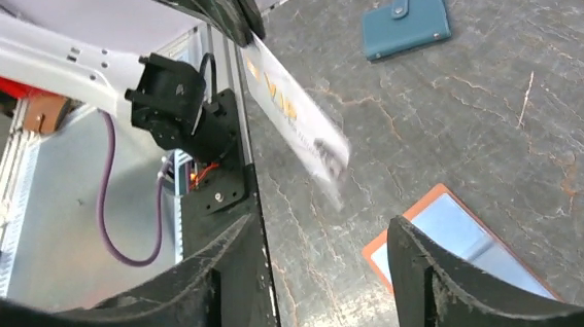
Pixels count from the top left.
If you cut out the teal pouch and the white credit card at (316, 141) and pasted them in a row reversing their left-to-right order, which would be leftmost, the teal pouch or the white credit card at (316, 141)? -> The teal pouch
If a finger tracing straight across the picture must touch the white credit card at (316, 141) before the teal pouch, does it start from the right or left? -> Left
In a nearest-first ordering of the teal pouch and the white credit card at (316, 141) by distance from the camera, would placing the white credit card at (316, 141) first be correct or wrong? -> Correct
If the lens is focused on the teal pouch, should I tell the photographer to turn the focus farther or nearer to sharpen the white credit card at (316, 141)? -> Nearer
